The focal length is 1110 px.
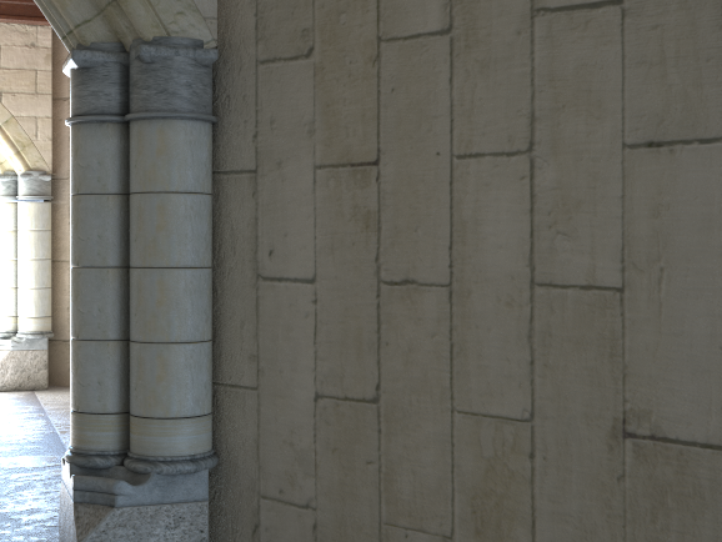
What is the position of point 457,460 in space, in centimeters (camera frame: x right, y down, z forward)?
(26, 50, 295)

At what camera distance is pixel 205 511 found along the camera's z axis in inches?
136

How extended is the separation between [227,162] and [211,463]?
96 centimetres

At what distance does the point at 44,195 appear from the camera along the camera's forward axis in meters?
8.86

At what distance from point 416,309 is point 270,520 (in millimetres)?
884

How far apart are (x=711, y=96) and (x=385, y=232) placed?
3.24 feet

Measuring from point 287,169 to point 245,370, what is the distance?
2.14 feet

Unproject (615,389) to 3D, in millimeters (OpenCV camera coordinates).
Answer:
(605, 281, 2647)

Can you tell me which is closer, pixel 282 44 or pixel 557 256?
pixel 557 256

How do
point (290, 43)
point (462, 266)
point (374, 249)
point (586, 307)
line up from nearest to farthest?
point (586, 307) < point (462, 266) < point (374, 249) < point (290, 43)

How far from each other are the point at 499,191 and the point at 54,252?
6.95 m

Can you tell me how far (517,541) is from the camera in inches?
111

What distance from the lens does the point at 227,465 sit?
355 centimetres

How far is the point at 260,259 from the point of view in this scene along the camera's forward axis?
3.44 metres

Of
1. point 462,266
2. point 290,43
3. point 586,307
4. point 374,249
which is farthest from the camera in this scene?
point 290,43

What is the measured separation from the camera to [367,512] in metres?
3.16

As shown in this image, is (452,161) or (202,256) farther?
(202,256)

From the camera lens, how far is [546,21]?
276cm

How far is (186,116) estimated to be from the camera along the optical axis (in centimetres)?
339

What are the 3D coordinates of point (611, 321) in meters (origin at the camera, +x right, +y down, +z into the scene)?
(0.60, 0.12, 2.65)

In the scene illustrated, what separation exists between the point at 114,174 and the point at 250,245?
489mm

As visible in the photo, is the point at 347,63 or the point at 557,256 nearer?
the point at 557,256

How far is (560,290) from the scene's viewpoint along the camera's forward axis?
108 inches
